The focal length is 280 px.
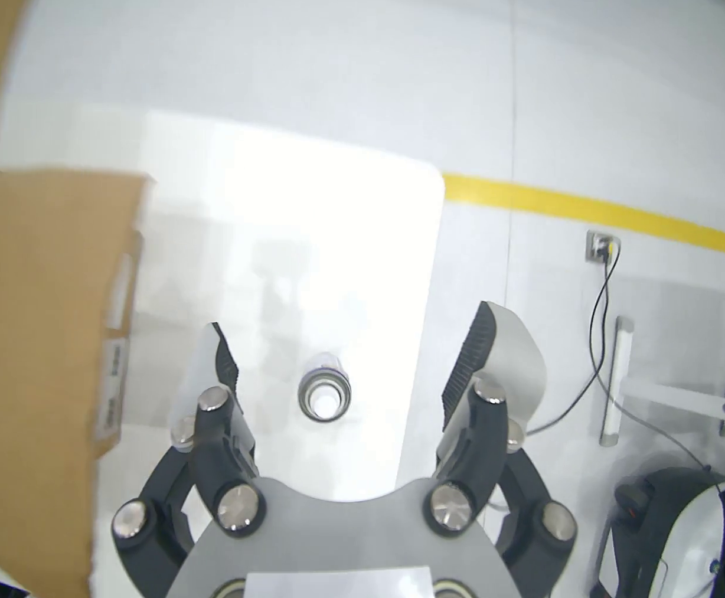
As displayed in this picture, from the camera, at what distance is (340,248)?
0.324 meters

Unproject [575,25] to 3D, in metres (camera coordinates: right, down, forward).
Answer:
(0.911, -1.173, 1.118)

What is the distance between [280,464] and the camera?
0.313 metres

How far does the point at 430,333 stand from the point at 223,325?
2.291 feet

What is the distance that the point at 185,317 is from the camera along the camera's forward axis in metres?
0.300

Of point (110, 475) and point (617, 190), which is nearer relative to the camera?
point (110, 475)

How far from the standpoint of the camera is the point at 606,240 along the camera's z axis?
3.474ft

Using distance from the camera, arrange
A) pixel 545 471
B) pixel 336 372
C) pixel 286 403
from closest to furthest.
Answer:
pixel 336 372 < pixel 286 403 < pixel 545 471

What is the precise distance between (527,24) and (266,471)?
5.591 feet

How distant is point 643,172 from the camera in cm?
113.2

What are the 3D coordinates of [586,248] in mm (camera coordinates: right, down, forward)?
(827, -181, 1042)

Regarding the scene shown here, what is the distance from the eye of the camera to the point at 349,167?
32.5 cm

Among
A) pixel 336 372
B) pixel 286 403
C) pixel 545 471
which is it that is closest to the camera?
pixel 336 372

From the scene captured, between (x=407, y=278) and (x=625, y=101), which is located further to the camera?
(x=625, y=101)

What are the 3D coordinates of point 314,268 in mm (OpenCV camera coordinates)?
(-56, -30, 319)

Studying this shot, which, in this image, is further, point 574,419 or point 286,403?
point 574,419

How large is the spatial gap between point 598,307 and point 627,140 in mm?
745

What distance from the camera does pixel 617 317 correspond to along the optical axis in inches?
41.24

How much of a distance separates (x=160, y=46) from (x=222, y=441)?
1323 millimetres

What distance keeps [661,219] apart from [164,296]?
5.548 feet

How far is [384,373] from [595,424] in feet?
3.671

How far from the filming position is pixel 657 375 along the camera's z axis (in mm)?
1060

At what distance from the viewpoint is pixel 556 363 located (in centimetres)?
97.8
